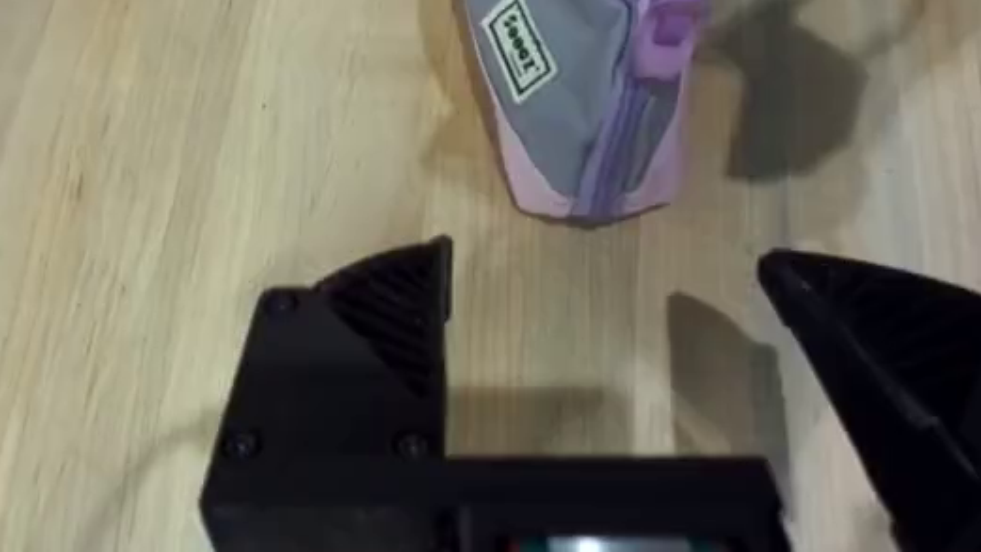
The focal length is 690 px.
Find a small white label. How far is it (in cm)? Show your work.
Location: (514, 42)
Edge pixels: (496, 55), (540, 35)
Span in pixels = √((540 - 496)² + (55 - 35)²) = 48 px
True span ≈ 1.9 cm
Depth = focal length · true span / span in pixels = 690 · 1.9 / 48 = 27.3 cm
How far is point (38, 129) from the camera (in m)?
0.297
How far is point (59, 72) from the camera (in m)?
0.306
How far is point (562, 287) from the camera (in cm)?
28.4
